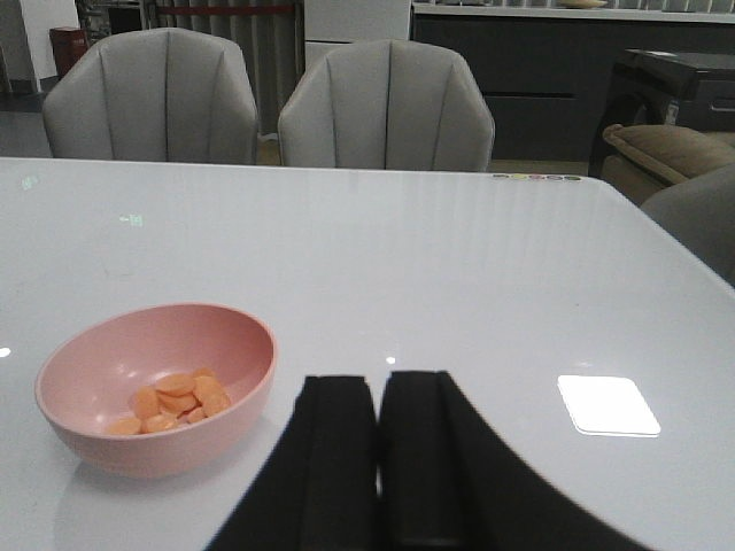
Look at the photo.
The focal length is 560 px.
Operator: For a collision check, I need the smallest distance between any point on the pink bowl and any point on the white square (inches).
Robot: 8.0 inches
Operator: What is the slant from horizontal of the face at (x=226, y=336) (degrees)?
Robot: 68°
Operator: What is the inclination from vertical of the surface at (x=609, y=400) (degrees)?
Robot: 90°
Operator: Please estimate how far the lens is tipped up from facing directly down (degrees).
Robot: 63°
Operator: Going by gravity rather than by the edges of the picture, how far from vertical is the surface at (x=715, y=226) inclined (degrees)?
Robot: 13°
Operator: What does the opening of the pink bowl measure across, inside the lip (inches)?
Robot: 5.0 inches
